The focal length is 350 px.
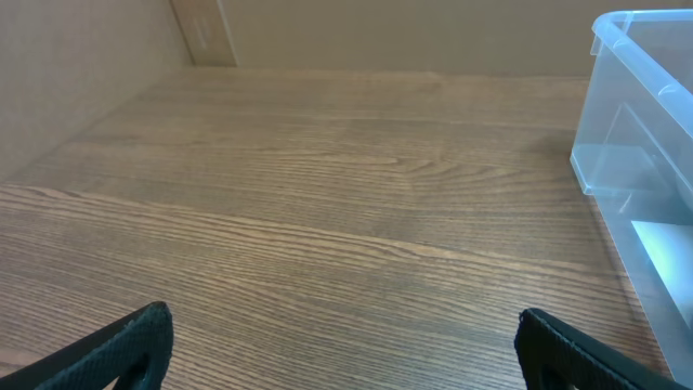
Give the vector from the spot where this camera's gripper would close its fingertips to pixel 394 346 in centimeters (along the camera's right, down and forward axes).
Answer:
(3.3, 6.8, 14.3)

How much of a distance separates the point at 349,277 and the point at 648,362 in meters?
0.200

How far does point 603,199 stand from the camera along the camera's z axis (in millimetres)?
315

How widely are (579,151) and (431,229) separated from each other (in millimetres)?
175

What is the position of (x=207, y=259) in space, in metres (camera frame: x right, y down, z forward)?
(-0.124, 0.056, 0.311)

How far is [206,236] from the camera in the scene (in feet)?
1.088

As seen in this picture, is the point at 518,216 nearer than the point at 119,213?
Yes

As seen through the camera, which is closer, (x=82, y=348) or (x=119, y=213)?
(x=82, y=348)

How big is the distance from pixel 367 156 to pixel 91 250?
11.60 inches

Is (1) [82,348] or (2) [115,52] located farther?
(2) [115,52]

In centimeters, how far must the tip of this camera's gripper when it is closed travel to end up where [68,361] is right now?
5.9

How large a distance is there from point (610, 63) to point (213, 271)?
0.365m

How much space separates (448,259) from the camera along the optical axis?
28.8cm

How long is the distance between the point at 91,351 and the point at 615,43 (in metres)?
0.351

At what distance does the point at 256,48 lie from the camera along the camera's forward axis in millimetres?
645

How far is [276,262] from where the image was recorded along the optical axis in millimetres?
302

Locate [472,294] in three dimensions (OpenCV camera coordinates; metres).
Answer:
(0.093, 0.073, 0.262)

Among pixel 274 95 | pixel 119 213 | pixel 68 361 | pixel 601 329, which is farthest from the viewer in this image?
pixel 274 95

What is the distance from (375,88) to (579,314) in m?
0.410

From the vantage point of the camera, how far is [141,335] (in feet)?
0.266

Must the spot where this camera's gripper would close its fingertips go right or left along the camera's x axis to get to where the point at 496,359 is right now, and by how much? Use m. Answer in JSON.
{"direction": "right", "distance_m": 0.097}

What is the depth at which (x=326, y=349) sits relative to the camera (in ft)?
0.787

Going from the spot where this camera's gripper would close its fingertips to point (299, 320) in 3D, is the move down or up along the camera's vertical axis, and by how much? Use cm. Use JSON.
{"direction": "down", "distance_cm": 5.8}

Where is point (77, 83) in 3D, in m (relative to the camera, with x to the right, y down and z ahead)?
(-0.399, -0.166, 0.513)

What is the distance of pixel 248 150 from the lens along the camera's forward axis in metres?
0.441

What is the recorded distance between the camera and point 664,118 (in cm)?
20.8

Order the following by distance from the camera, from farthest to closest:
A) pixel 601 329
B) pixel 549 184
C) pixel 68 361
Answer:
pixel 549 184
pixel 601 329
pixel 68 361
